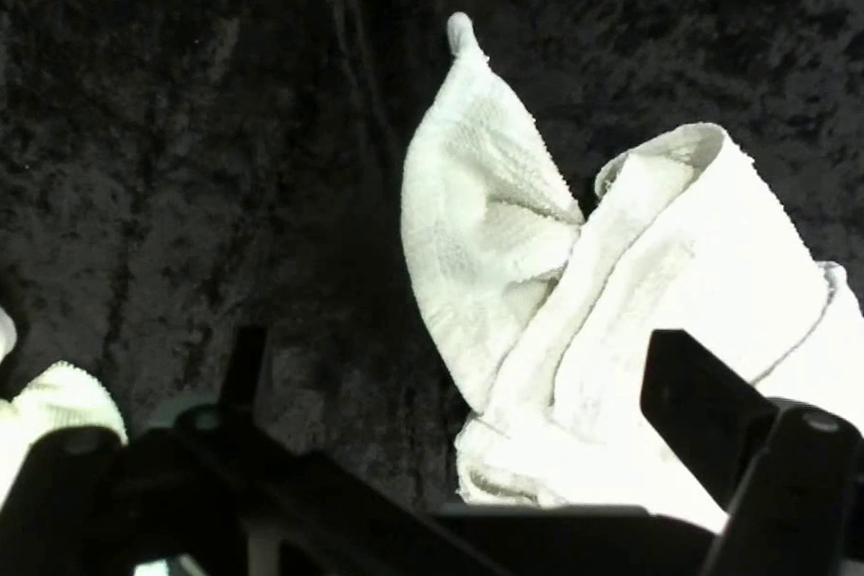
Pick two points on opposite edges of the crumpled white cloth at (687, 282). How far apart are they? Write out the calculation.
Physical size ≈ 17.8 cm
Endpoints: (404, 251), (857, 301)
Size in pixels = sqrt((857 - 404)^2 + (301 - 251)^2) = 456 px
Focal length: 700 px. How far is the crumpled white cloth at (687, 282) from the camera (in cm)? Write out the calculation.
Distance = focal length * physical size / size in pixels = 700 * 17.8 / 456 = 27.3 cm
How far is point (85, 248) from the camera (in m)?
0.293
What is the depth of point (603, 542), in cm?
9.0
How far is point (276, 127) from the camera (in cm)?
29.2
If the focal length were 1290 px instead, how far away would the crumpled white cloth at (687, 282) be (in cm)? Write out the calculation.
Distance = focal length * physical size / size in pixels = 1290 * 17.8 / 456 = 50.4 cm
